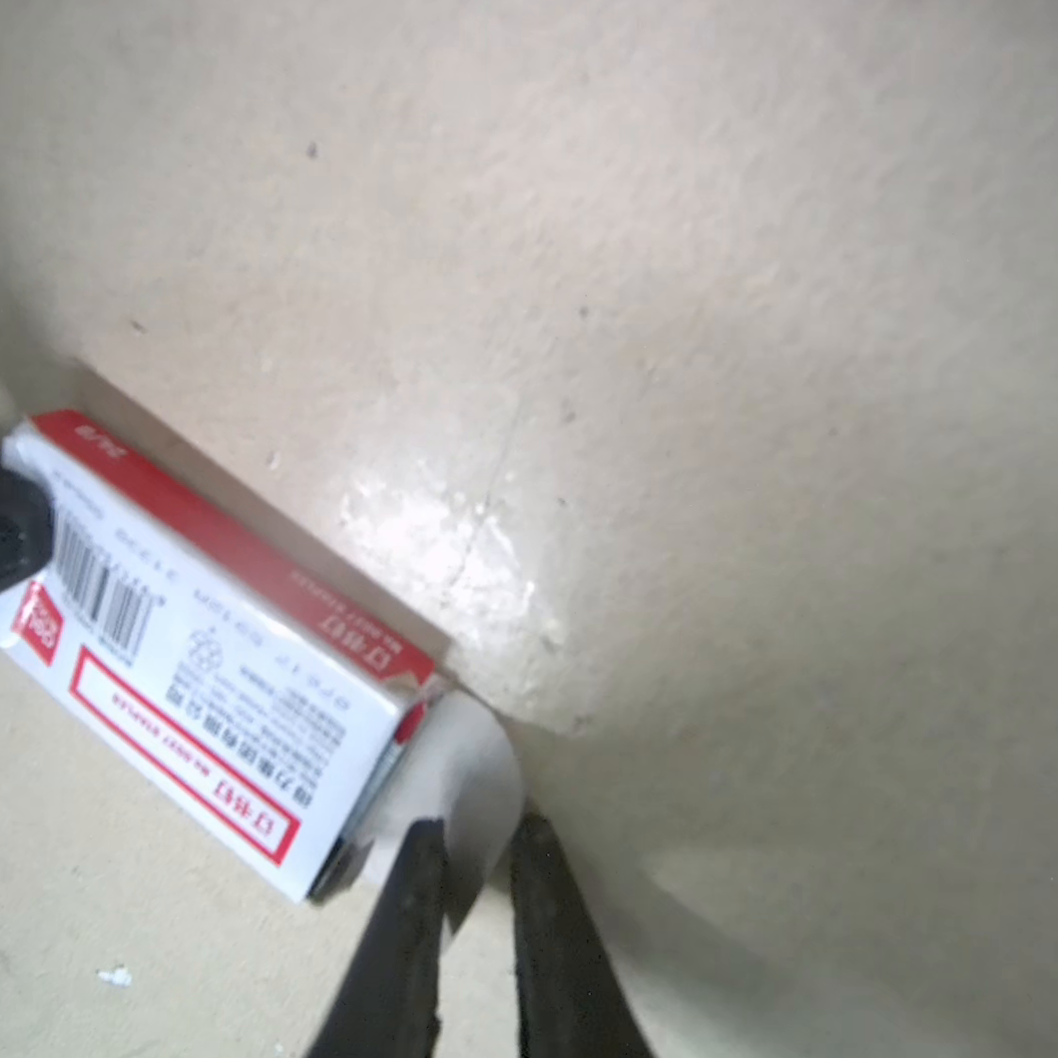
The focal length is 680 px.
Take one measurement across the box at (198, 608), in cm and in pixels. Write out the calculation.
Physical span ≈ 4.0 cm
Edges: (105, 740), (252, 533)
Span in pixels = sqrt((252 - 105)^2 + (740 - 533)^2) = 254 px
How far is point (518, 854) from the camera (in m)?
0.09
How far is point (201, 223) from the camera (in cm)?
9.4
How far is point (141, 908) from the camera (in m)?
0.13
